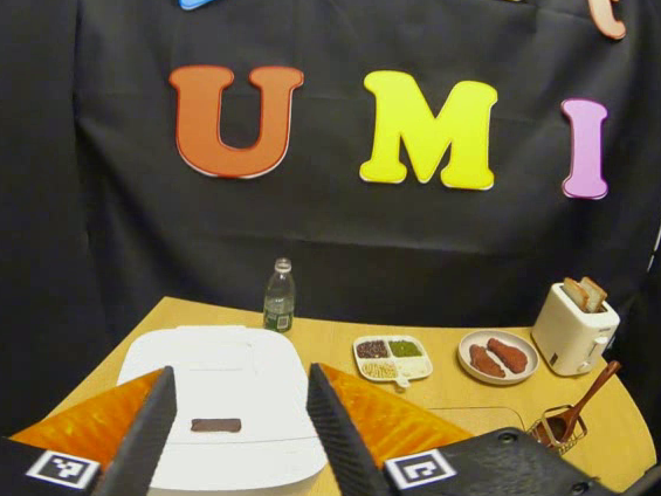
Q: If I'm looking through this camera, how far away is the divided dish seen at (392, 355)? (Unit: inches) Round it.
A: 28 inches
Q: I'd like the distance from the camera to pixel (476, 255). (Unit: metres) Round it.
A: 0.88 metres
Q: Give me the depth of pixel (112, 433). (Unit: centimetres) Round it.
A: 9 centimetres
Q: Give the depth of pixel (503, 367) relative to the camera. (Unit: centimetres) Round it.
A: 67 centimetres
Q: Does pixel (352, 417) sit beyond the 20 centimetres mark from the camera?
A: no
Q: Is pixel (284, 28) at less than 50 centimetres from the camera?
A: no
